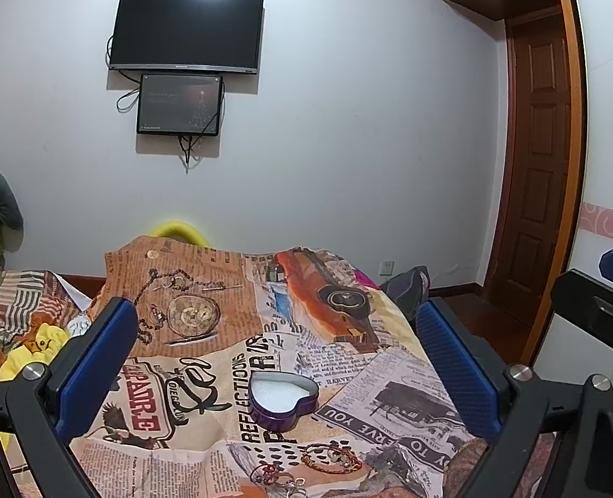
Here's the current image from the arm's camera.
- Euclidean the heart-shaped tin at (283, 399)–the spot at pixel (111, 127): 147.9 cm.
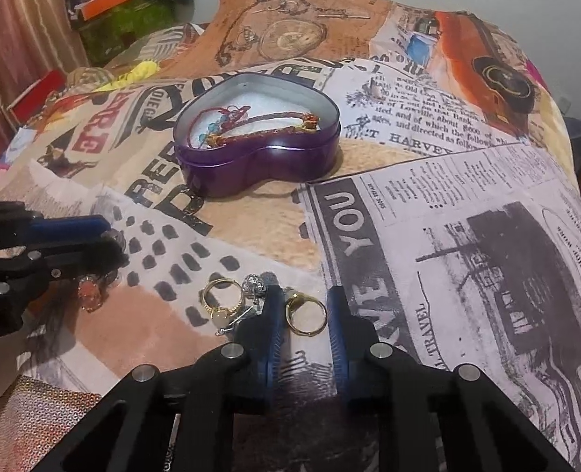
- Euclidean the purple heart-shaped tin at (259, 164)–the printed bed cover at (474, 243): 12.5 cm.
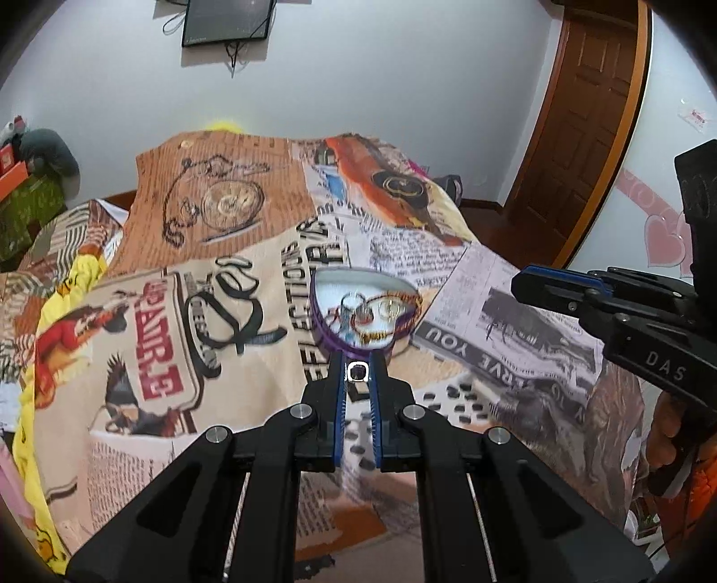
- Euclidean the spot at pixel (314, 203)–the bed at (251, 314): 30.3 cm.
